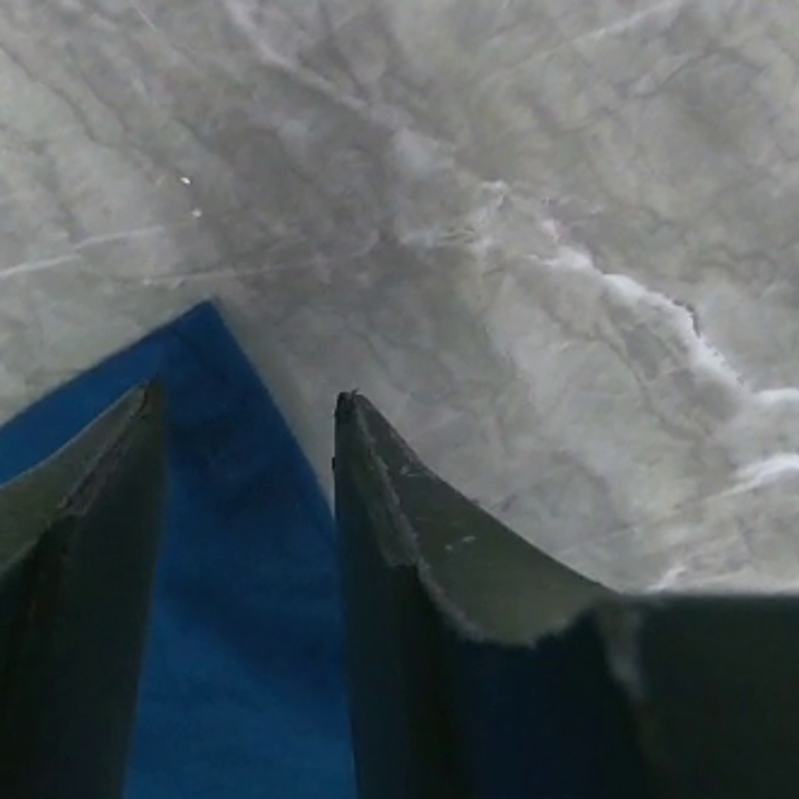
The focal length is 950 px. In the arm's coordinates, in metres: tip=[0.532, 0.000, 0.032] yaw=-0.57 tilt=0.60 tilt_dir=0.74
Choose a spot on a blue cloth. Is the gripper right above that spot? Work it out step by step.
Blue cloth: at (239, 780)
Going straight down, the gripper lands at: (238, 372)
Gap right in the image: about -0.001 m
Gap up in the image: about -0.092 m
Image right, in the arm's axes = (cos(yaw), sin(yaw)) = (cos(-0.57), sin(-0.57)) = (0.842, -0.540)
Image up, in the arm's axes = (-sin(yaw), cos(yaw)) = (0.540, 0.842)
Move = gap right * image right + gap up * image up = -0.001 * (0.842, -0.540) + (-0.092) * (0.540, 0.842) = (-0.051, -0.077) m
New position = tip + move = (0.532, 0.000) + (-0.051, -0.077) = (0.481, -0.077) m
Length of the move = sqrt((-0.051)^2 + (-0.077)^2) = 0.092 m
Lined up (within 0.02 m)? 0.092 >= 0.02, so no
